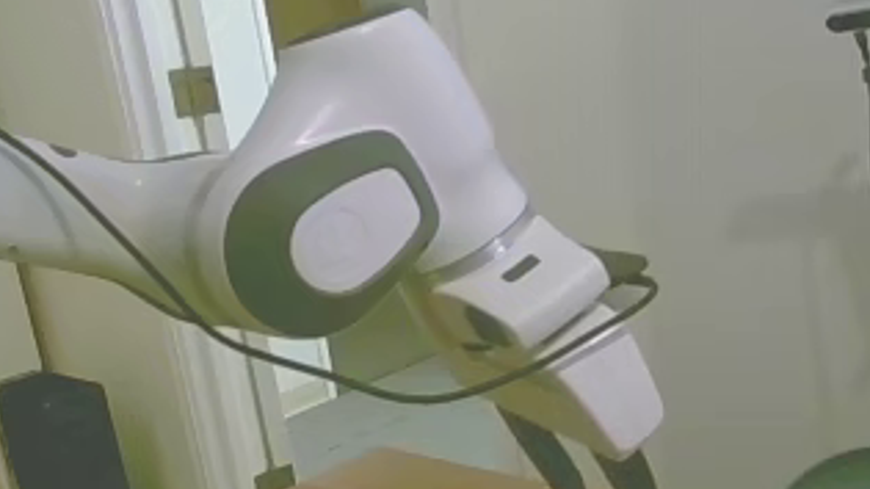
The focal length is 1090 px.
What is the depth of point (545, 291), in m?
0.547
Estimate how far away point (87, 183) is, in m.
0.551
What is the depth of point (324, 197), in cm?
49.5
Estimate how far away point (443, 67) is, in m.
0.548
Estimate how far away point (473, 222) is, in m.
0.565
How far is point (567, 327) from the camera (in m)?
0.556
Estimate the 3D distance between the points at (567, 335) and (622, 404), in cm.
4.6
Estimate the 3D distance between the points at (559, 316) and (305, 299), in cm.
12.7
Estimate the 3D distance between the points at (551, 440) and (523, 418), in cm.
2.7
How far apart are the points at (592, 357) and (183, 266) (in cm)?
20.7
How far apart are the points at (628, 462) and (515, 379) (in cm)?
8.0
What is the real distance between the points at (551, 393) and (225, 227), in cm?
19.6
